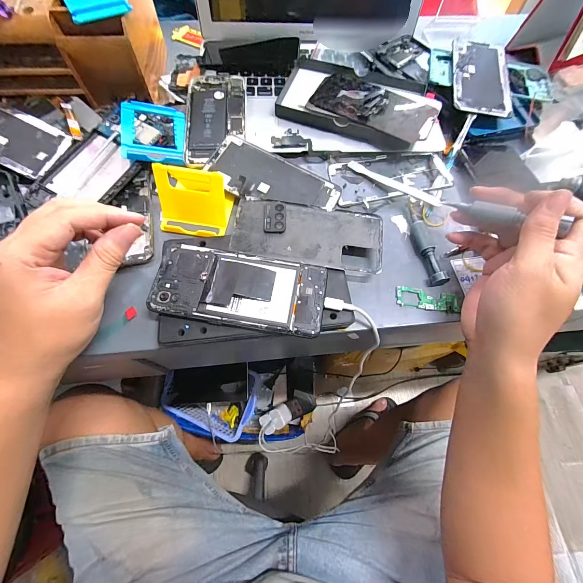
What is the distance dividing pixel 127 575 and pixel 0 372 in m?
0.32

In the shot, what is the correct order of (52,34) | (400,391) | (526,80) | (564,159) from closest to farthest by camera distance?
(52,34) < (564,159) < (526,80) < (400,391)

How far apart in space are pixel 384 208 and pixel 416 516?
0.42 meters

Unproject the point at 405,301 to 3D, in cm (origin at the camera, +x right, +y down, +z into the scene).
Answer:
(11.6, 1.0, 29.7)

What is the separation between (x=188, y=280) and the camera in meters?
0.27

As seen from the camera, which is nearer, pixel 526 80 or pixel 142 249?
pixel 142 249

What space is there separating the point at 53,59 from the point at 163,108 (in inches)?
5.21

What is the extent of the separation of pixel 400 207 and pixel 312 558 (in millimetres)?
465

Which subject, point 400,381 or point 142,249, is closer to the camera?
point 142,249

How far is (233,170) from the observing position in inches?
13.17

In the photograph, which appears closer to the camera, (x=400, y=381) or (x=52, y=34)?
(x=52, y=34)

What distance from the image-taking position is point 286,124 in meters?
0.38

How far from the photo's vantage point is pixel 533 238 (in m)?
0.23

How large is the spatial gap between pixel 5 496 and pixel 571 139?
70.0cm

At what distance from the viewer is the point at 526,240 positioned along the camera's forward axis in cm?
23.3

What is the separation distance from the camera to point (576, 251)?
0.23 metres

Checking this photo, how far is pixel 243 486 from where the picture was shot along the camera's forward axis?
847 millimetres

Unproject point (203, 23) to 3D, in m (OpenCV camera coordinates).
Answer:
(-0.128, -0.390, 0.424)

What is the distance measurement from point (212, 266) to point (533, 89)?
501 millimetres

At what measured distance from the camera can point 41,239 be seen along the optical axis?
0.657 ft

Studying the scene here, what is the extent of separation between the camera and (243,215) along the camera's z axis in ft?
1.02

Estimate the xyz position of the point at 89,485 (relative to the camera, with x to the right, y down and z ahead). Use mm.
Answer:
(-267, 256, 384)

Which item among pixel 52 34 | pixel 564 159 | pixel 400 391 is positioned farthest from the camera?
pixel 400 391
